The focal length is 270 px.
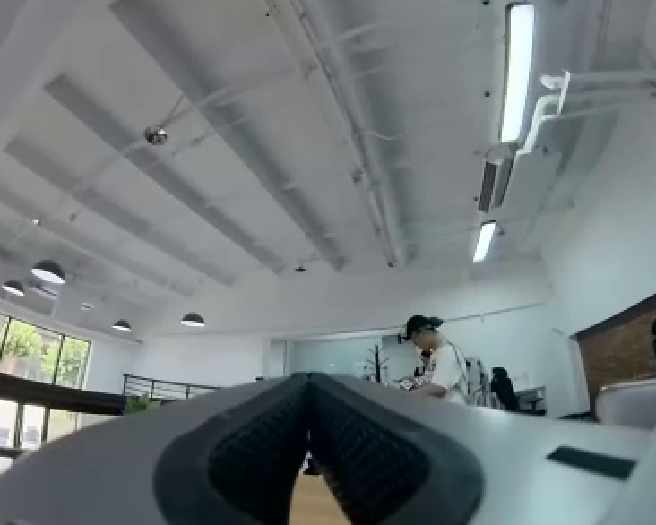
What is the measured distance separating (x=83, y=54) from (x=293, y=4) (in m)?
2.20

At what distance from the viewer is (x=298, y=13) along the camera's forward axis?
147.1cm

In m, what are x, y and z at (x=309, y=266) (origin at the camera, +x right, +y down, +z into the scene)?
(-0.419, 0.085, 6.064)

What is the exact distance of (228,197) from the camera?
3842 millimetres

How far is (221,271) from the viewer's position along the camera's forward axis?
246.74 inches

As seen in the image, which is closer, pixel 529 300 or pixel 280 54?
pixel 280 54

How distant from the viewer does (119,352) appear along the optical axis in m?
6.37

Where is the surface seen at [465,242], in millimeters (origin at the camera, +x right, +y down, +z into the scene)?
(2614, -343, 4916)

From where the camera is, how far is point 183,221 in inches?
169.05

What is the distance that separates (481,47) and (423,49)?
1.755ft

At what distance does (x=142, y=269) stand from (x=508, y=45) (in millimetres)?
7016

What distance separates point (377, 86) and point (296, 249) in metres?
3.70

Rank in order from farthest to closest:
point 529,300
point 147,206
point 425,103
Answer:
point 529,300 → point 147,206 → point 425,103

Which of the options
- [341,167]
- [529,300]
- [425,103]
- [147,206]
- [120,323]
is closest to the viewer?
[425,103]

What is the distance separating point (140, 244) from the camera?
4.69 meters

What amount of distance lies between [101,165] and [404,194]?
14.051ft

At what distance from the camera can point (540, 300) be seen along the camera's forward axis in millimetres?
4627

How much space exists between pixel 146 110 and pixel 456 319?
593.8cm

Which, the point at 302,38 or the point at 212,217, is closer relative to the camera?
the point at 302,38

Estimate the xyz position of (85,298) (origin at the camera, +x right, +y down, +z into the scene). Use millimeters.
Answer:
(-6393, 1099, 5596)

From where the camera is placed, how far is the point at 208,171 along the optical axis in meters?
3.31

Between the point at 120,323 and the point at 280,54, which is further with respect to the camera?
the point at 120,323

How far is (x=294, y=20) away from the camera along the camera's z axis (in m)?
1.51
